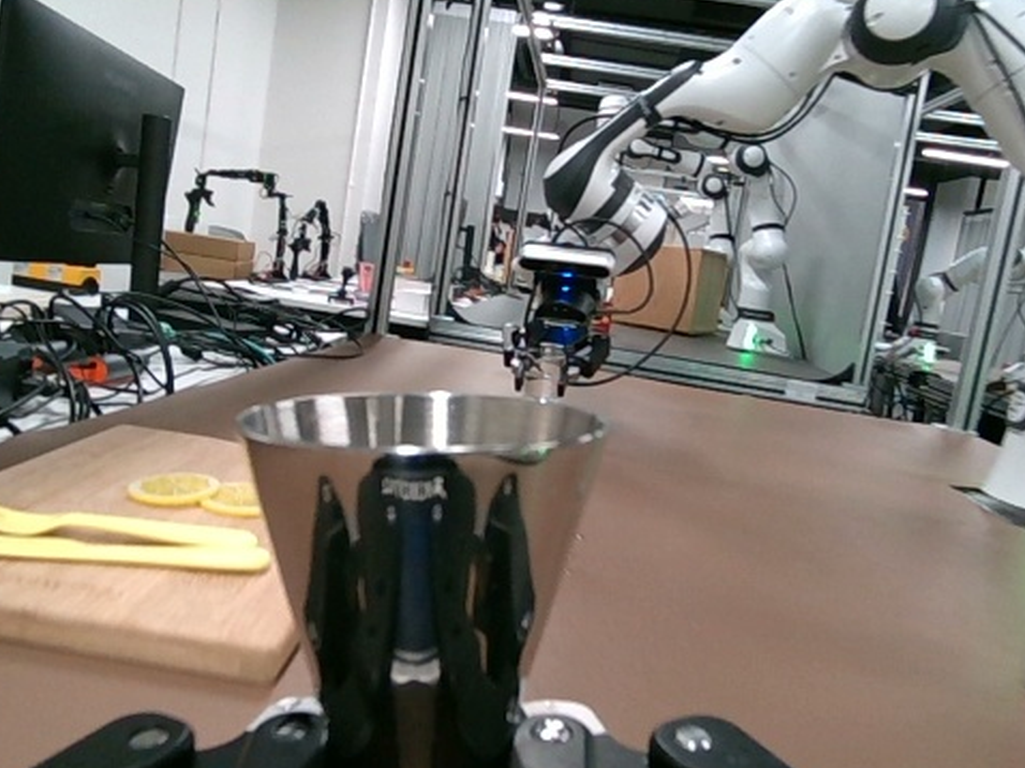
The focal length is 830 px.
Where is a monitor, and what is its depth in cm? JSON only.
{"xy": [80, 129], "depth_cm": 112.7}
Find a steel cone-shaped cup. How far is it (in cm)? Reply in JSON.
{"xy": [423, 511], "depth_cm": 9.2}
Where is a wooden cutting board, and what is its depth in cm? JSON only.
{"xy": [198, 623], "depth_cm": 38.2}
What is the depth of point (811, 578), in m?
0.621
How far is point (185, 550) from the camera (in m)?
0.447
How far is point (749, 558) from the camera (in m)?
0.646
